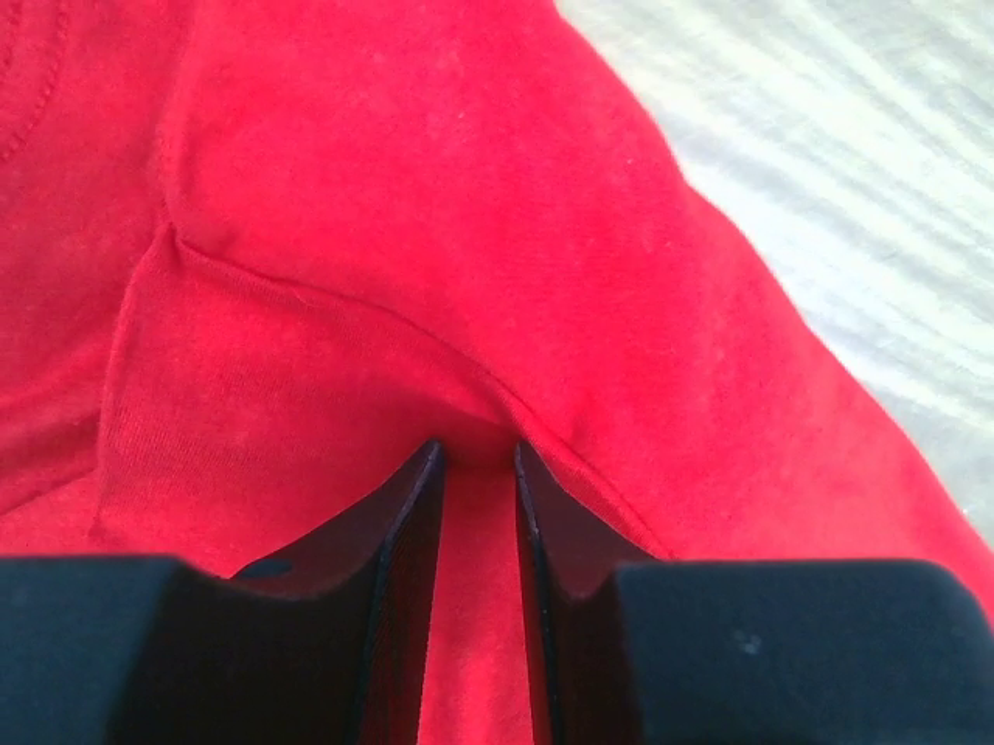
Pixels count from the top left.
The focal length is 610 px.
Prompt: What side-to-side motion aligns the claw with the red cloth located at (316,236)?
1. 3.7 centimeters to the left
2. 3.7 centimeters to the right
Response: 1

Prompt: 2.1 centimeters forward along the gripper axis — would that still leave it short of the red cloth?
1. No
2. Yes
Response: 2

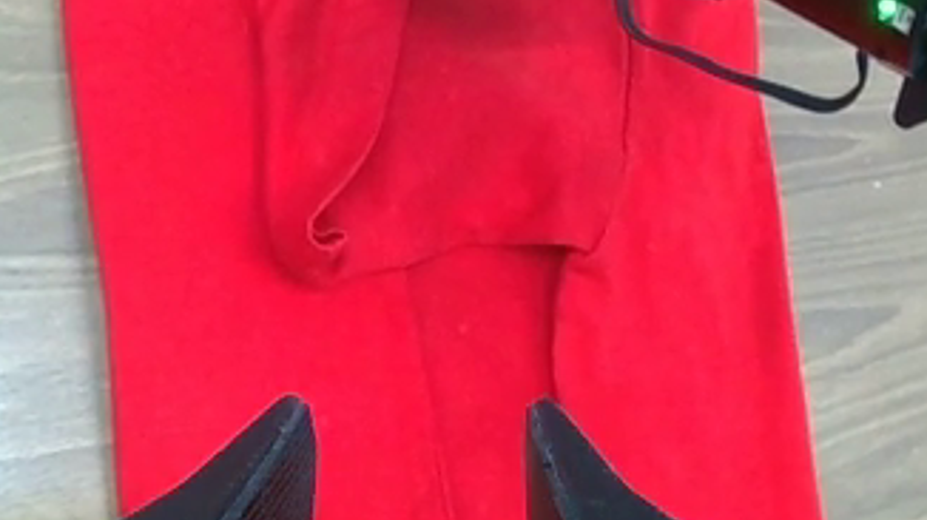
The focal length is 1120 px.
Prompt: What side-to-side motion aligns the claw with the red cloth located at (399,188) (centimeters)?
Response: 1.4 centimeters to the left

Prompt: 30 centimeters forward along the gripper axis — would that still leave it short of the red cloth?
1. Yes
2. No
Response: 2

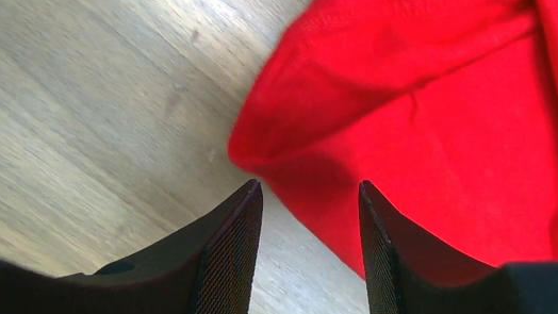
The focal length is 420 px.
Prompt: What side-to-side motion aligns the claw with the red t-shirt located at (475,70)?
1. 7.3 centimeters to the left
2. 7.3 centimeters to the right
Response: 2

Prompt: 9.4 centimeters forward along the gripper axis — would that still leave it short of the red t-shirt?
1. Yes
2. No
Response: 2

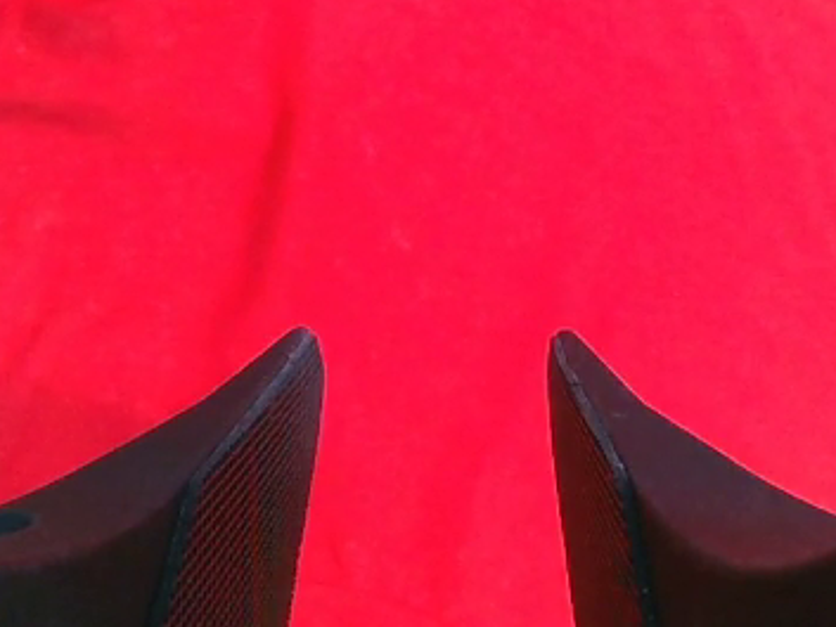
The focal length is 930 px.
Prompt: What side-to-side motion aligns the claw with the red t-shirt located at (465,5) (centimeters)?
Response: 0.6 centimeters to the right

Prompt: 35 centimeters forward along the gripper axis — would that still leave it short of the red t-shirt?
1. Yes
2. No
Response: 2

